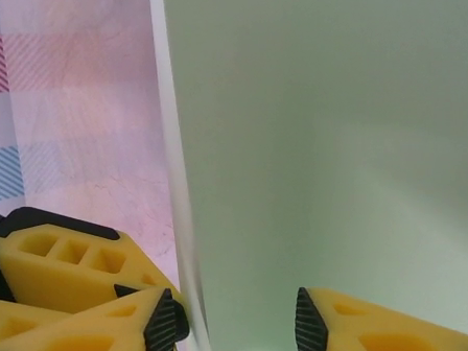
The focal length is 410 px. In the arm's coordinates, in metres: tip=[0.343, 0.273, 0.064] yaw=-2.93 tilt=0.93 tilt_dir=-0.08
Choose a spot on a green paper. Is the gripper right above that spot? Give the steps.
Green paper: at (369, 64)
Where the gripper would land: (373, 243)
Offset right in the picture ~ -0.004 m
Offset up in the picture ~ 0.053 m
Picture right, in the arm's axes = (cos(yaw), sin(yaw)) = (cos(-2.93), sin(-2.93)) = (-0.978, -0.210)
Picture up, in the arm's axes = (-sin(yaw), cos(yaw)) = (0.210, -0.978)
Move = offset right * picture right + offset up * picture up = -0.004 * (-0.978, -0.210) + 0.053 * (0.210, -0.978) = (0.015, -0.051) m
Goal = tip + move = (0.343, 0.273) + (0.015, -0.051) = (0.358, 0.222) m
Length of the move = sqrt(0.015**2 + (-0.051)**2) = 0.053 m
Lined up (within 0.02 m)? 0.053 >= 0.02, so no
